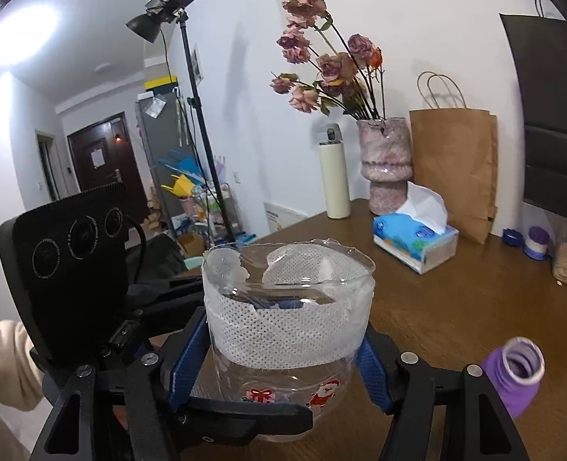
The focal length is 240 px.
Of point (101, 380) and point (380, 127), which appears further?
point (380, 127)

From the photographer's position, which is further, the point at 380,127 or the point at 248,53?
the point at 248,53

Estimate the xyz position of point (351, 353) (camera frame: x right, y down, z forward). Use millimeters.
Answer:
(28, 50, 89)

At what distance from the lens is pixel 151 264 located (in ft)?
3.343

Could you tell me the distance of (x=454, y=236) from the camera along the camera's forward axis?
13.48 inches

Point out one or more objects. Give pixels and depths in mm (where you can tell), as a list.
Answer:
- purple bottle [515, 377]
- cup [287, 325]: 78 mm

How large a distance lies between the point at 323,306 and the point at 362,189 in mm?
737

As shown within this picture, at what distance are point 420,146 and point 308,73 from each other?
50.6 cm

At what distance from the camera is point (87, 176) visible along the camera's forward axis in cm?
294.0

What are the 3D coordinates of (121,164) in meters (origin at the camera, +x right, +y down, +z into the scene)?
(-2.644, -1.133, 3.271)

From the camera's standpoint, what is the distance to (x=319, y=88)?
1.828 feet

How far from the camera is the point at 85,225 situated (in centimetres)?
9.5

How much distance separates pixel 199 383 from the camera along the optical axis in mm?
237

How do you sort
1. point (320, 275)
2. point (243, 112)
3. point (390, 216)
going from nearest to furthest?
1. point (320, 275)
2. point (390, 216)
3. point (243, 112)

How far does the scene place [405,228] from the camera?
379 millimetres

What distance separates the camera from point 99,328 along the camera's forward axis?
104 mm

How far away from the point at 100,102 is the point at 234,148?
3.310 metres

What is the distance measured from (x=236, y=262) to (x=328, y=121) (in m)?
0.778
